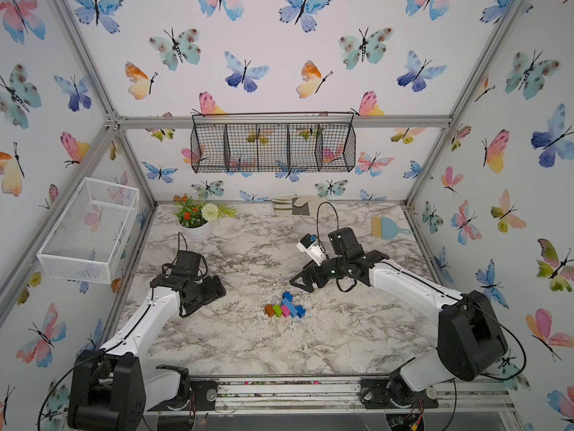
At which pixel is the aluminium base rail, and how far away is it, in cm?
(294, 396), 76.4 cm
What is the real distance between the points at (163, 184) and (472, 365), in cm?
117.1
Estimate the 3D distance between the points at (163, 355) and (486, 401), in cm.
93.4
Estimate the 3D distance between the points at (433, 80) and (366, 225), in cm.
55.4
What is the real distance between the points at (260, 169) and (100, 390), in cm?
76.0
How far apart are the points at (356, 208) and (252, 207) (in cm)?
47.0
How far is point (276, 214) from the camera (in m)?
1.192
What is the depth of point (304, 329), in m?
0.876
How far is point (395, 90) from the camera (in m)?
0.890
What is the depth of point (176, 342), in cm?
85.1
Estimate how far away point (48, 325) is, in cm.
69.9
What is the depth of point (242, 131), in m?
0.962
